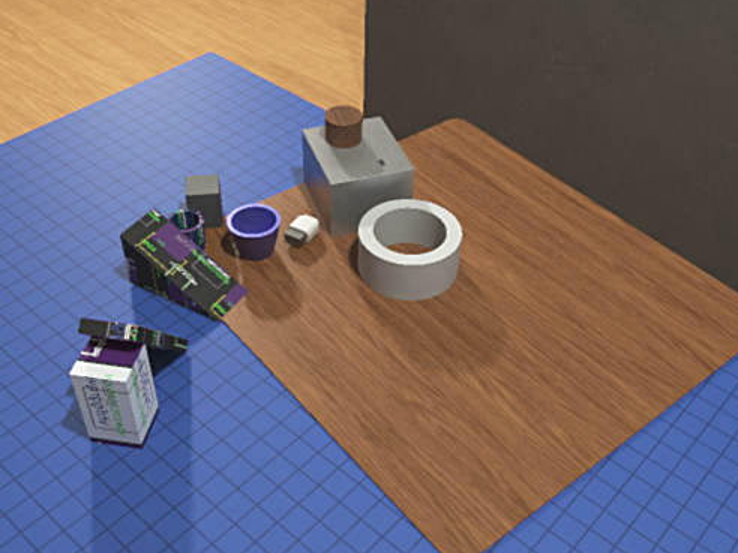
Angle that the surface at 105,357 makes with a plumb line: 90 degrees
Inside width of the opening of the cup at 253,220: 5 cm
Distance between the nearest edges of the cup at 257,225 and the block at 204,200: 3 cm
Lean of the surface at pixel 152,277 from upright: 0 degrees
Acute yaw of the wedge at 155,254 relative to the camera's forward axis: 61 degrees
